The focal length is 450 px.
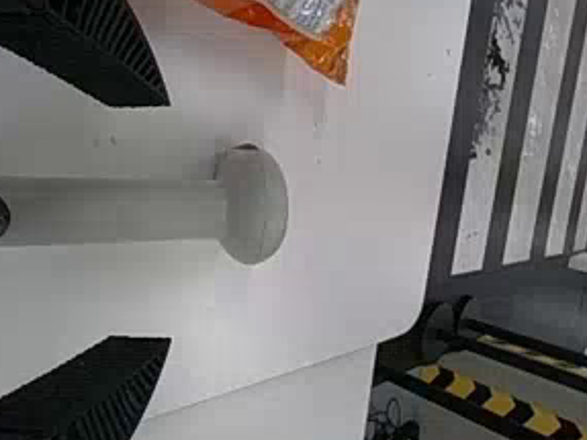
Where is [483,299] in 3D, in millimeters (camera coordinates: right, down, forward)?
(1181, 496, 2670)

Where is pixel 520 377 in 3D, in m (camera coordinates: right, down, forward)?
(1.148, 0.798, 2.154)

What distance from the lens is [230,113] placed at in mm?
297

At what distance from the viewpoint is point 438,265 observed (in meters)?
2.174

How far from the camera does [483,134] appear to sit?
2.267m

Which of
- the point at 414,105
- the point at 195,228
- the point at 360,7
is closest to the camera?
the point at 195,228

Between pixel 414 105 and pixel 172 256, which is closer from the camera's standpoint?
pixel 172 256

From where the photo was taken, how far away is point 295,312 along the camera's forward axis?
1.226ft

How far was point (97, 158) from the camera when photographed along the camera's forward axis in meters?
0.246

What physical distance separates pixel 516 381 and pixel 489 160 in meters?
1.166

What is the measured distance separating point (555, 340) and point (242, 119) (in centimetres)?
489.3

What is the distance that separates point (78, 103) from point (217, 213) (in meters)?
0.090

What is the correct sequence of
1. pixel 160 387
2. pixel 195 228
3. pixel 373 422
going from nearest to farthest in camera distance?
pixel 195 228 → pixel 160 387 → pixel 373 422

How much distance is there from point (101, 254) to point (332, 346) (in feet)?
0.784

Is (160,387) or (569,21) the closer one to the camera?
(160,387)

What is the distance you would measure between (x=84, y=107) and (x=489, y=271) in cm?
278.9

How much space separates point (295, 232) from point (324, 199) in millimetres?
40

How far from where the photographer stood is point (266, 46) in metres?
0.308

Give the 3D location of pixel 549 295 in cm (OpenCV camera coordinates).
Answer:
(226.4, 67.2, 375.5)

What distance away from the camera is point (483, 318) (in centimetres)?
272.0

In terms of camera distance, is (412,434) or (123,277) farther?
(412,434)

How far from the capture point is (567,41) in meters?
2.951

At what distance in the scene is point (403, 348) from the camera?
81.55 inches
